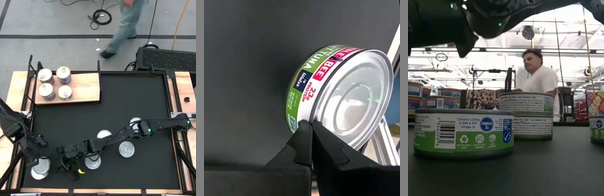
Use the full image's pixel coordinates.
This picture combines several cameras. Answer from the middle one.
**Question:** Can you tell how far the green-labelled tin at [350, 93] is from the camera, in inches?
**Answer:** 5 inches

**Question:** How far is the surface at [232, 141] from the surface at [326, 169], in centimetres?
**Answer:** 14 centimetres

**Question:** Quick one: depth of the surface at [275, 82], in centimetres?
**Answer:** 18 centimetres

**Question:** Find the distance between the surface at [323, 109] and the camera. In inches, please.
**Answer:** 4 inches

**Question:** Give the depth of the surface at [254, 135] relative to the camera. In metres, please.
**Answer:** 0.19 metres

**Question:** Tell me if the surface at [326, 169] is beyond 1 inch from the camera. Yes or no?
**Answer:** yes

